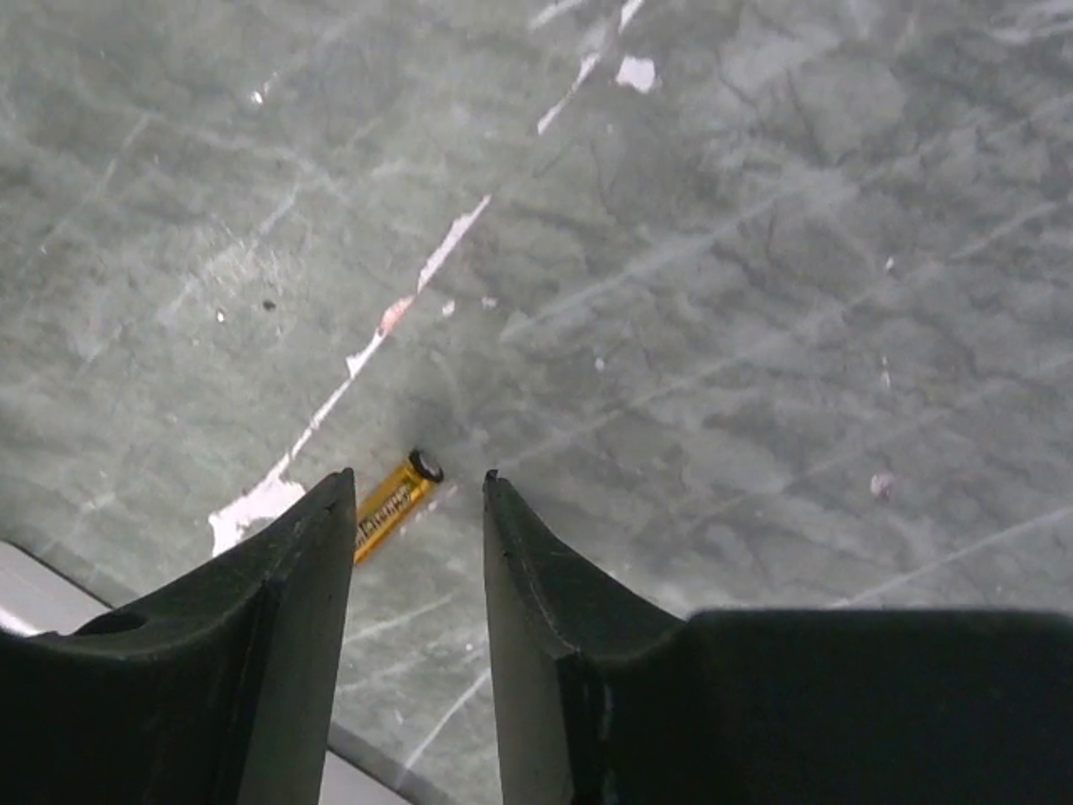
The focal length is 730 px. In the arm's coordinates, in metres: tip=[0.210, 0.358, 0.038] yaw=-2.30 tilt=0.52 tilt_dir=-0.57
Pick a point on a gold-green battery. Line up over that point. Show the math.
Gold-green battery: at (418, 473)
Going straight down, the gripper lands at: (430, 438)
Error right in the image ≈ -0.003 m
Error up in the image ≈ -0.009 m
Image right, in the arm's axes = (cos(yaw), sin(yaw)) = (cos(-2.30), sin(-2.30)) = (-0.666, -0.746)
Image up, in the arm's axes = (-sin(yaw), cos(yaw)) = (0.746, -0.666)
Move = error right × image right + error up × image up = -0.003 × (-0.666, -0.746) + (-0.009) × (0.746, -0.666) = (-0.005, 0.008) m
Target = tip + move = (0.210, 0.358) + (-0.005, 0.008) = (0.205, 0.366) m
Length of the move = √((-0.005)² + 0.008²) = 0.009 m
Lined up before the move (within 0.02 m)? 0.009 < 0.02, so yes
